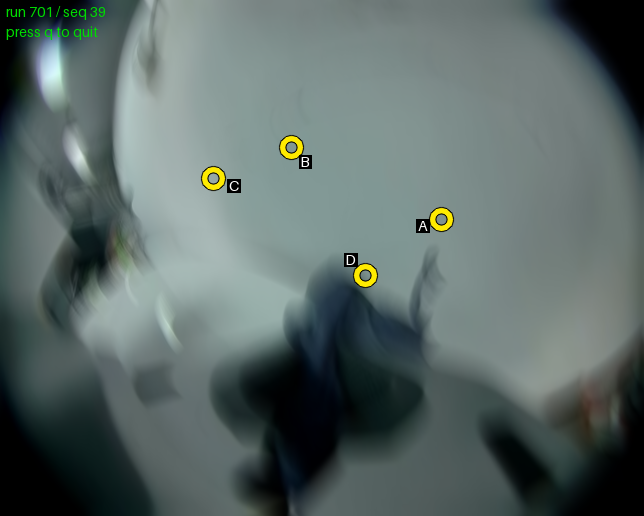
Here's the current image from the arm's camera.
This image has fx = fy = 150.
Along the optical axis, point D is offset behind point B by 42 millimetres.
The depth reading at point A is 103 millimetres.
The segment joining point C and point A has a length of 292 millimetres.
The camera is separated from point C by 187 millimetres.
